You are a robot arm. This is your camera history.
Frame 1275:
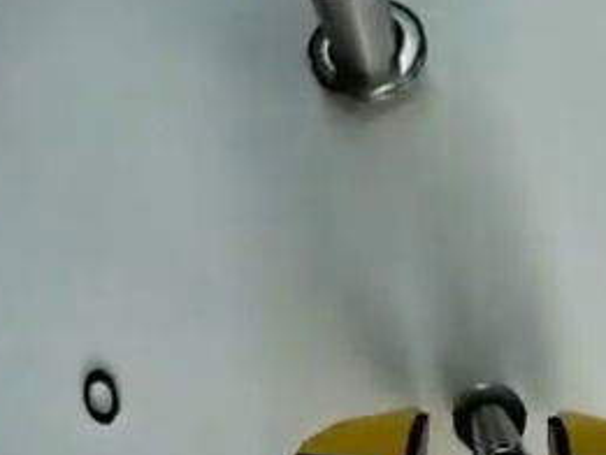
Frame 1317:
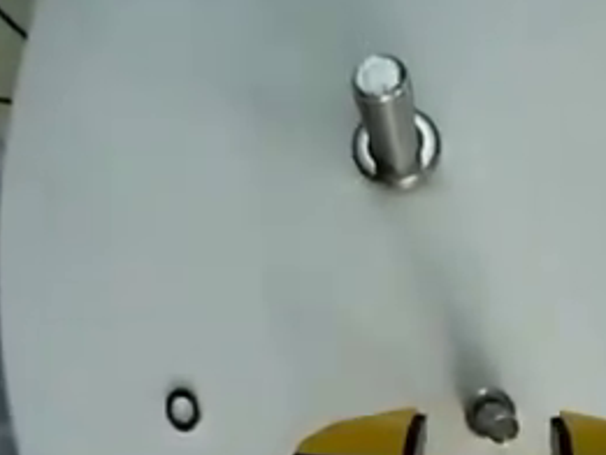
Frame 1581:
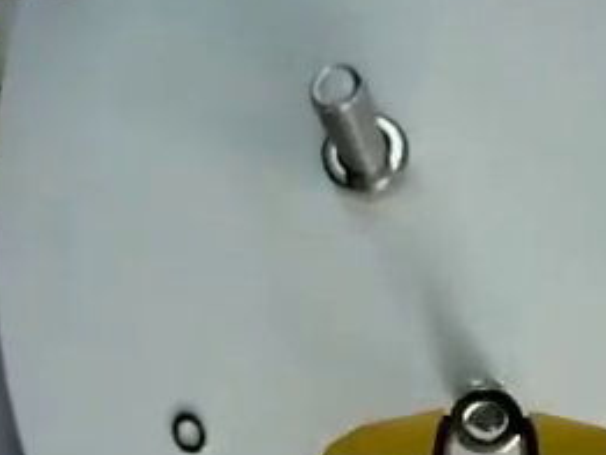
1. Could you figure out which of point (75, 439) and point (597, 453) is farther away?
point (75, 439)
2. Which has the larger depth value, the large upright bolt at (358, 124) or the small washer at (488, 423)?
large upright bolt
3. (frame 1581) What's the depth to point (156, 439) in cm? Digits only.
21
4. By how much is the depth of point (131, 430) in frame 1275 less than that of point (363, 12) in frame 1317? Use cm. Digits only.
9
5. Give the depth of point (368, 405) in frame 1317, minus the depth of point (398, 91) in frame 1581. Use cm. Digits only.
-4
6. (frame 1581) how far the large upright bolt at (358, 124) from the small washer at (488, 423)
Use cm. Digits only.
10
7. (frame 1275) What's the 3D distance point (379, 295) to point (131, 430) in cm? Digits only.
10
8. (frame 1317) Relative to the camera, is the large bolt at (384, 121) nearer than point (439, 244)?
Yes.
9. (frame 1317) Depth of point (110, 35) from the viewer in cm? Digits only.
30
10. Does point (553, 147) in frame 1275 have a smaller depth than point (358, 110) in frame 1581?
Yes.
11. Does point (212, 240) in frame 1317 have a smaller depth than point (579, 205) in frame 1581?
No.
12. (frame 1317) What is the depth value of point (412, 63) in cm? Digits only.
23
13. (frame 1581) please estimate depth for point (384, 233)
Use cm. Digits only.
21
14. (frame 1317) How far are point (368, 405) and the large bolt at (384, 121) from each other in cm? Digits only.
11
